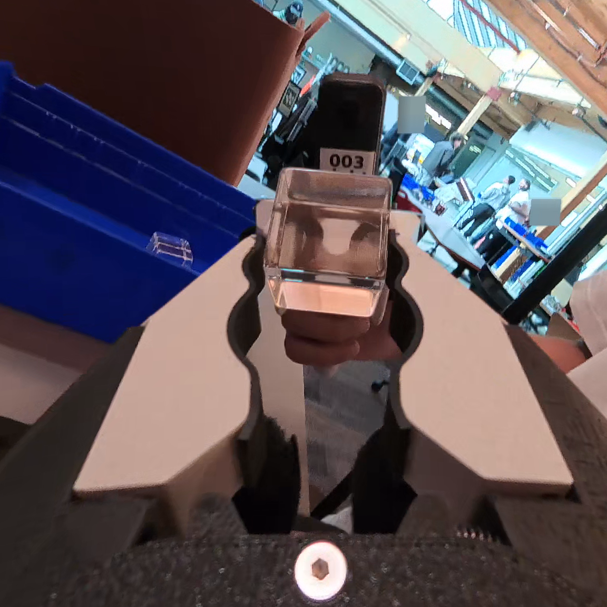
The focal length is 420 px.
which is nearer, the spot at pixel [102, 320] or the spot at pixel [557, 487]
The spot at pixel [557, 487].
which is nearer, the spot at pixel [20, 448] or the spot at pixel [299, 316]
The spot at pixel [20, 448].
which is nearer, the spot at pixel [309, 194] or the spot at pixel [218, 320]
The spot at pixel [218, 320].
What depth does the camera see the spot at pixel [240, 30] at in cm?
Approximately 44 centimeters.
